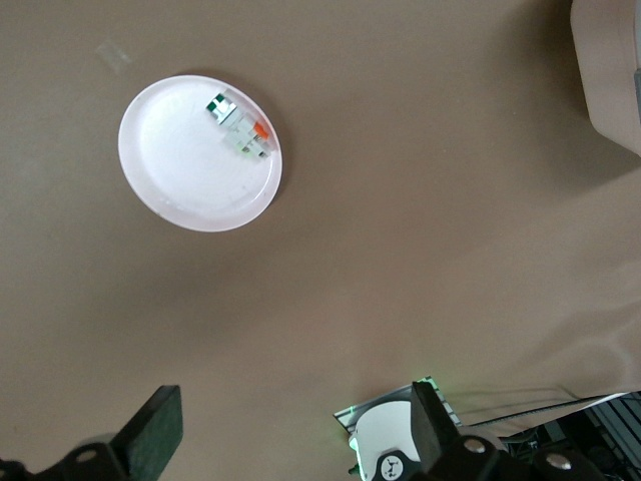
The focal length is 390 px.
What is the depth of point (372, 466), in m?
0.640
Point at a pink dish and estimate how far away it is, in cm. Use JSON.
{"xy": [184, 170], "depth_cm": 46.9}
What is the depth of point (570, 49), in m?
0.423
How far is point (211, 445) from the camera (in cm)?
74.1
